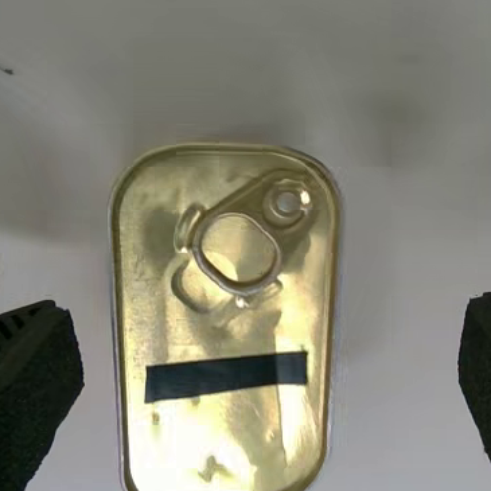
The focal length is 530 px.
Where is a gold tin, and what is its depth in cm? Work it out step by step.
Position in the image: (226, 228)
Edges: (116, 332), (331, 332)
Size in the image = 331 - 116 = 215 px
Real size ≈ 7.3 cm
Distance = focal length * real size / size in the image = 530 * 7.3 / 215 = 18.0 cm
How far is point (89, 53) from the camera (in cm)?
15.7
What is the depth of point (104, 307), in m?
0.178
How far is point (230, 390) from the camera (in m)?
0.180
